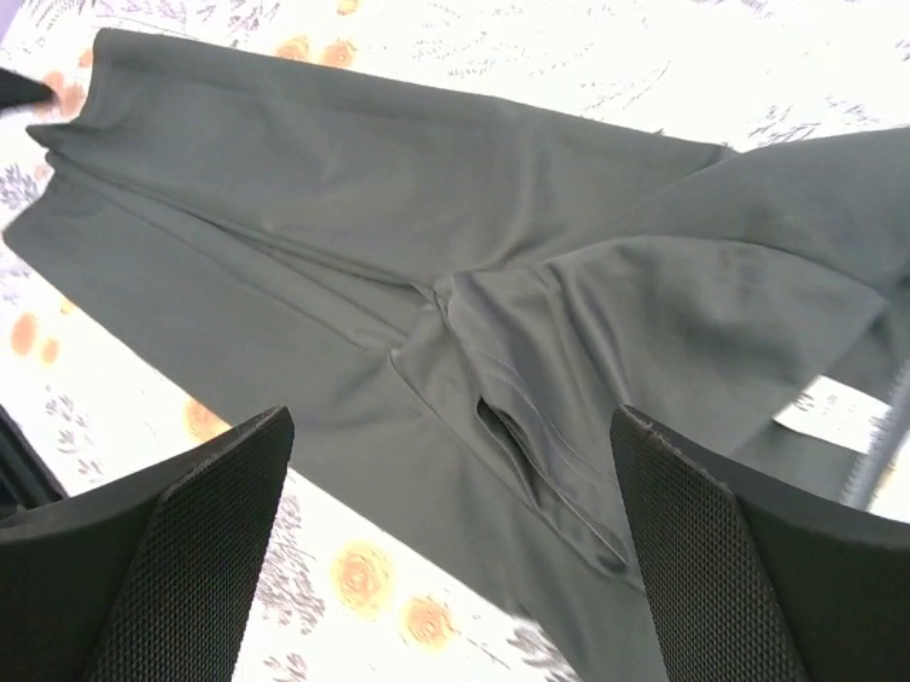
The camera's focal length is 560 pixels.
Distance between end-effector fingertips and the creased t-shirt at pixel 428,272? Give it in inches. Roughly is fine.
6 in
